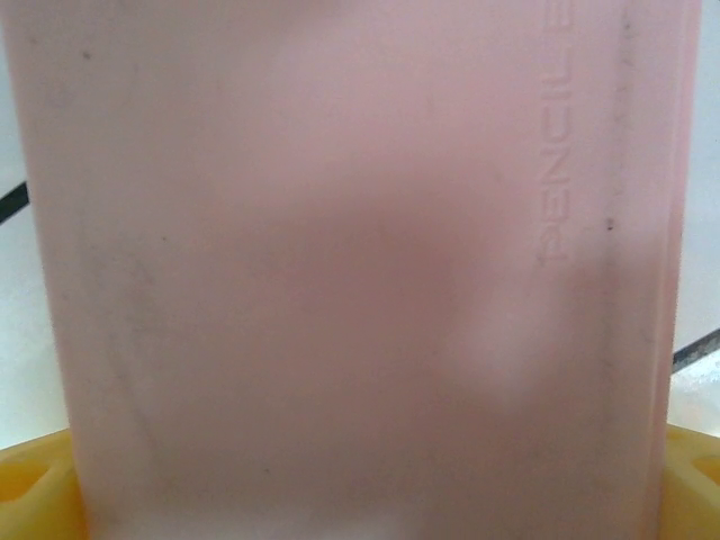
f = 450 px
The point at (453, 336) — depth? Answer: 2.4 inches
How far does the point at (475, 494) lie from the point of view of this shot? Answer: 2.5 inches
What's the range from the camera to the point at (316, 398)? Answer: 2.5 inches
